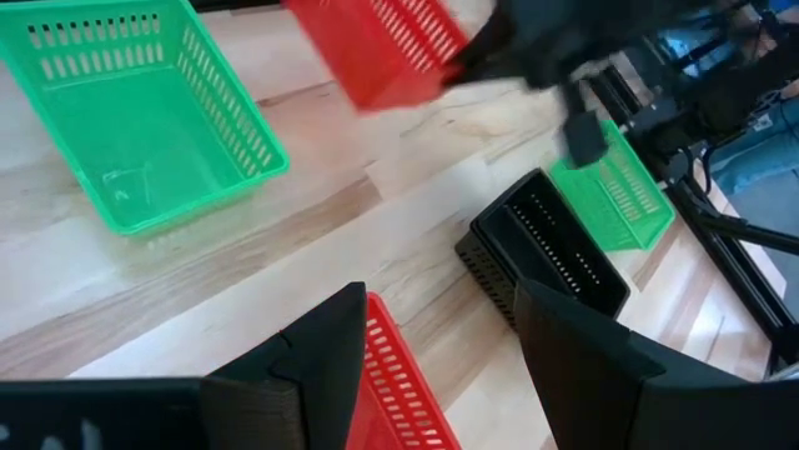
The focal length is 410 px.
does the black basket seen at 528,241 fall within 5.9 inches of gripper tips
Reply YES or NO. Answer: NO
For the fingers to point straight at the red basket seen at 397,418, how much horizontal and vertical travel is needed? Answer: Move the gripper 0.6 inches left and 6.9 inches down.
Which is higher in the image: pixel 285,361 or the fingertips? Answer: In the image, the fingertips appear higher than pixel 285,361.
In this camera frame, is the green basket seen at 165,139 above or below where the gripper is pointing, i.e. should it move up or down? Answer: Go up.
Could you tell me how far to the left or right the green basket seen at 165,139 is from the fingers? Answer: 7.4 inches left, more or less.
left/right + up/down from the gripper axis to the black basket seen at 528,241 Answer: The in-plane displacement from the gripper axis to the black basket seen at 528,241 amounts to 4.9 inches right and 4.2 inches down.
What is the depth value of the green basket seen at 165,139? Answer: It's 11.9 inches away.
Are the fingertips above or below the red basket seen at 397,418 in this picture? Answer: The fingertips appear above the red basket seen at 397,418 in the picture.
